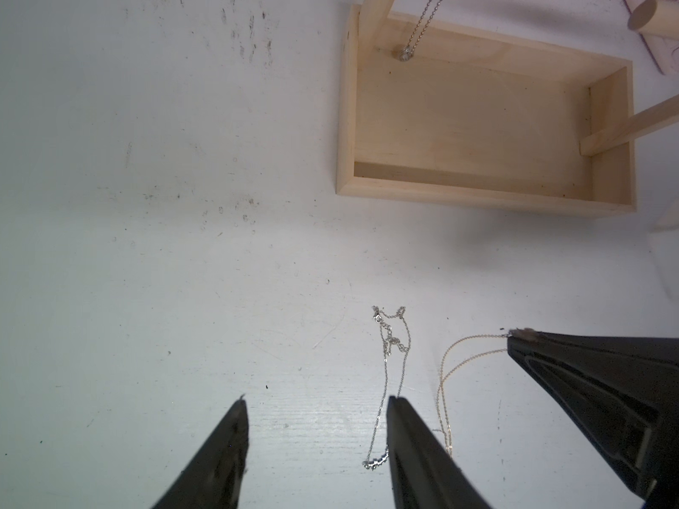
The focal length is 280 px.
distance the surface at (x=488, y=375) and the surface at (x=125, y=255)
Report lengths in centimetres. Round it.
About 35 centimetres
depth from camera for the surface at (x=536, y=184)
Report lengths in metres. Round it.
About 0.32 metres
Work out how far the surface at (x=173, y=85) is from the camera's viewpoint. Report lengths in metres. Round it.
About 0.24 metres
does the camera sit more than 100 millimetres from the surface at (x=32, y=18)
Yes
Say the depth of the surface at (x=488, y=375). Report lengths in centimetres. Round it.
About 30 centimetres
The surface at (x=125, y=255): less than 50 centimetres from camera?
Yes
